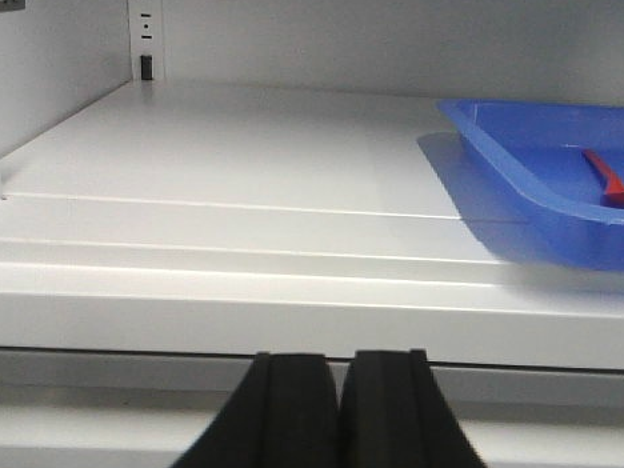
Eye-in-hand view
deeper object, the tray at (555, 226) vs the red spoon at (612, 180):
the red spoon
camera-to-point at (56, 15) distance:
44.1 cm
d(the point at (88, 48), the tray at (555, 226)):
39.6 cm
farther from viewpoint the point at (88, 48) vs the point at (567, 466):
the point at (88, 48)
